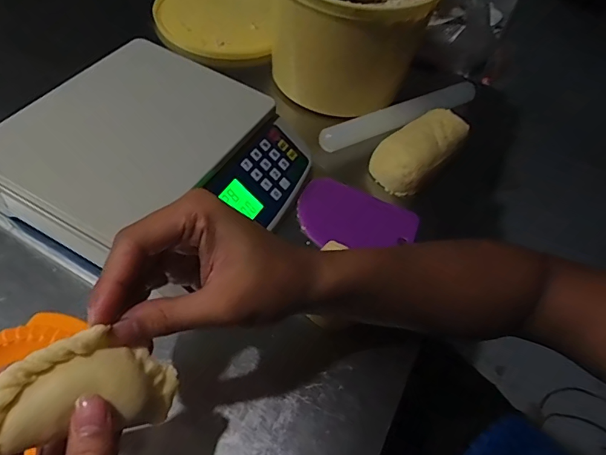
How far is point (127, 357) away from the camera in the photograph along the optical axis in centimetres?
22.7

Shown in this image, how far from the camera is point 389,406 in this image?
341 millimetres

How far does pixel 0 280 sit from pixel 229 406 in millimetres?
215

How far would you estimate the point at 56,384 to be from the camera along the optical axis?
20.2cm

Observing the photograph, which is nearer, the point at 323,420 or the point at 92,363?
the point at 92,363

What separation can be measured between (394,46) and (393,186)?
0.15 m

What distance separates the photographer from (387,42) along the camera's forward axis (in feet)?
1.52

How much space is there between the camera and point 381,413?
33.8 cm

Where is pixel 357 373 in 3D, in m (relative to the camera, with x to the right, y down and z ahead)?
(0.042, 0.112, 0.354)

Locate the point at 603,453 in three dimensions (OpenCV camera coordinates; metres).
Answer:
(0.684, 0.515, 1.046)

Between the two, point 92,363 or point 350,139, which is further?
point 350,139

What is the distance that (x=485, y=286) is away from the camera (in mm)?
354

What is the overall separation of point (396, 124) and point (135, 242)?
36.2cm

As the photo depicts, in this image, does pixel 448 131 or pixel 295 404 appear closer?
pixel 295 404

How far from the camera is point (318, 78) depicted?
1.730ft

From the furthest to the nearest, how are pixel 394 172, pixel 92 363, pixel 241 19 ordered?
1. pixel 241 19
2. pixel 394 172
3. pixel 92 363

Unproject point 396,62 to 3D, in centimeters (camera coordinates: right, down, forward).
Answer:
(10.4, -18.5, 51.3)

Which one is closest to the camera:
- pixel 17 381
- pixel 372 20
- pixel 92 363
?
pixel 17 381

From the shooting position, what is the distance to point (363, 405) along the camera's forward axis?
0.34 metres

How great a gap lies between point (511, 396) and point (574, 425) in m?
0.15

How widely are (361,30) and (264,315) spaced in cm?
30.5

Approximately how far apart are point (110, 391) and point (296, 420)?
0.15 metres

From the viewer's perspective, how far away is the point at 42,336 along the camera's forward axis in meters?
0.33
